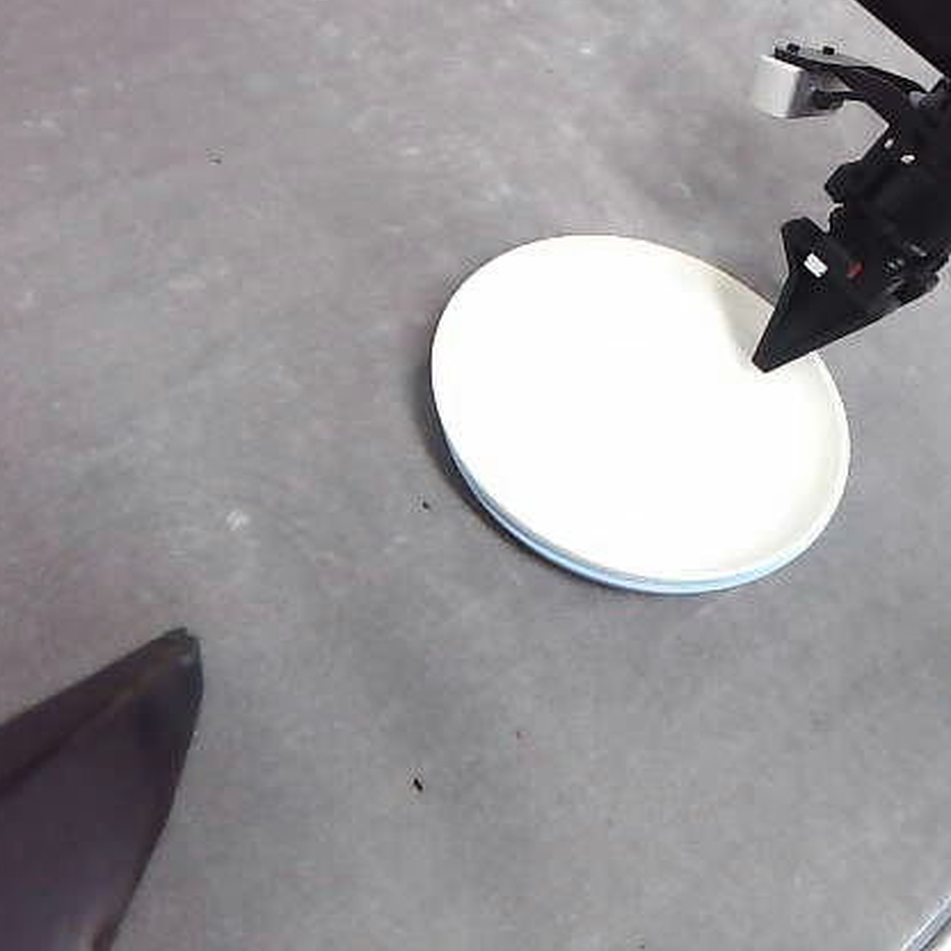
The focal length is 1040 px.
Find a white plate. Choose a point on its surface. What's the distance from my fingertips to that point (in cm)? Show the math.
Where the fingertips would meet: at (596, 652), depth ≈ 12.3 cm
White plate: at (609, 414), depth ≈ 50.4 cm
Forward = object depth - fingertip depth = 50.4 - 12.3 = 38.1 cm
Right of the fingertips ≈ 0.9 cm
Down from the fingertips ≈ -2.4 cm
Distance = √(forward² + right² + down²) = √(38.1² + 0.9² + (-2.4)²) = 38.2 cm
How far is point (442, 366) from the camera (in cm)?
48.4
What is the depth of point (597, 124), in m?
0.655
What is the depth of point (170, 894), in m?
0.354
